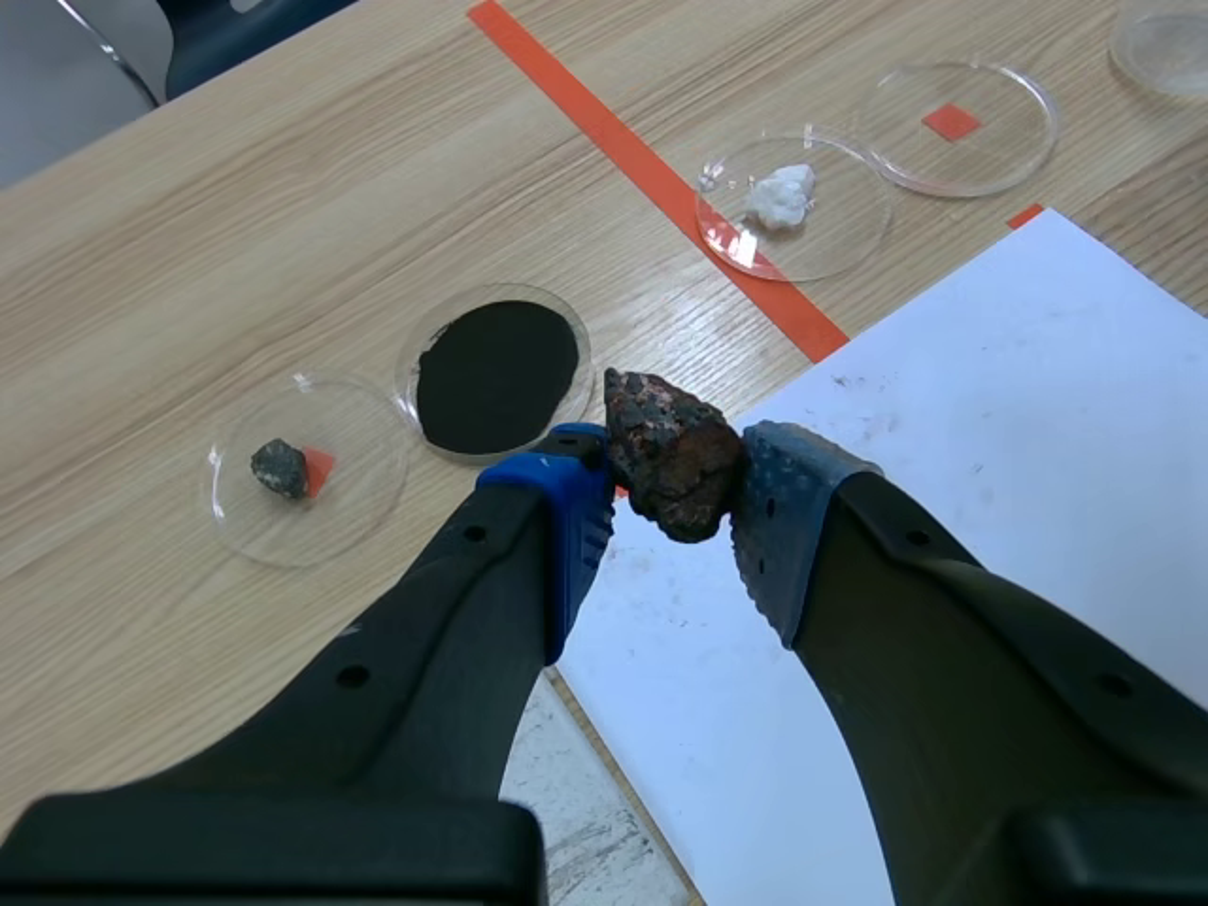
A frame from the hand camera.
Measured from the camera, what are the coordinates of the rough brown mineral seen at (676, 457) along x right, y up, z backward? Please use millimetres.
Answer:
12, 2, -141
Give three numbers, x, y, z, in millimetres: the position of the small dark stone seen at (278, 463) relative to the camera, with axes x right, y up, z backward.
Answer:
-137, 1, -305
